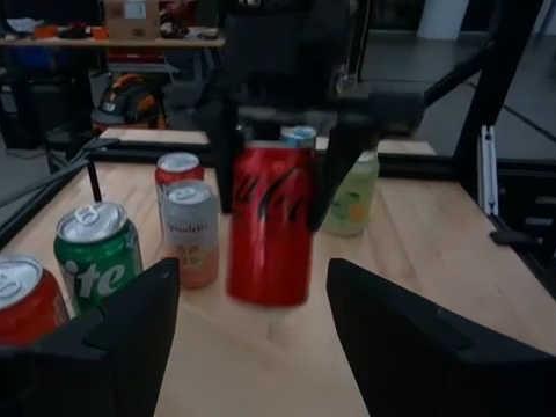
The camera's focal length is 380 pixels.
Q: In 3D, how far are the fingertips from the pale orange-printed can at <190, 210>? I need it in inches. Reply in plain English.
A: The gap is 12.1 inches.
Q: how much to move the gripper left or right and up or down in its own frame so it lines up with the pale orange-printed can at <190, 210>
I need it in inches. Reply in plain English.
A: Go 1.8 inches left and 3.3 inches down.
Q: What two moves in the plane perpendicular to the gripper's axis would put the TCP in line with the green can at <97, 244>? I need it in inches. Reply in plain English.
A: Move 4.2 inches left and 2.6 inches down.
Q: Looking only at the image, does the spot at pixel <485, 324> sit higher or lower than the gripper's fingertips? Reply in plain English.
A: The spot at pixel <485, 324> is lower in the image.
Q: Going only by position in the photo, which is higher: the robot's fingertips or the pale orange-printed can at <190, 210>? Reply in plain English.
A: In the photo, the pale orange-printed can at <190, 210> appears higher than the robot's fingertips.
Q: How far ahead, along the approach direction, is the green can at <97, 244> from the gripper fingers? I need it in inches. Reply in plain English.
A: 6.4 inches along the approach axis.
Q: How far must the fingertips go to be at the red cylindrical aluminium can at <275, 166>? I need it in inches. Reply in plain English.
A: Close to 6.2 inches.
